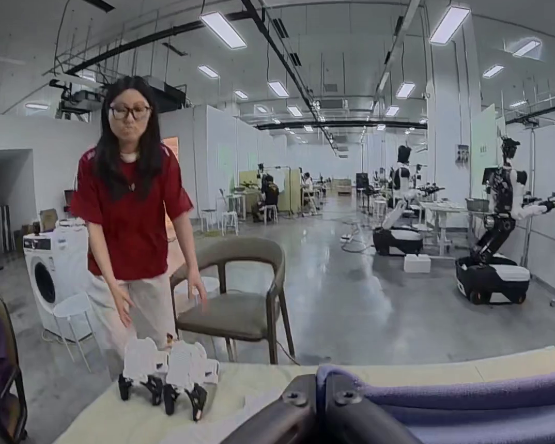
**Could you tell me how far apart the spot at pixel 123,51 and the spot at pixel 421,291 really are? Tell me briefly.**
Best guess: 6.01 m.

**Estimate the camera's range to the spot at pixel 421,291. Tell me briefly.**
About 2.59 m.

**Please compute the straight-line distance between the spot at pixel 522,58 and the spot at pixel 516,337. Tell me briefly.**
~7.32 m

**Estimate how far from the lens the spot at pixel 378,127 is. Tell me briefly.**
About 7.00 m.

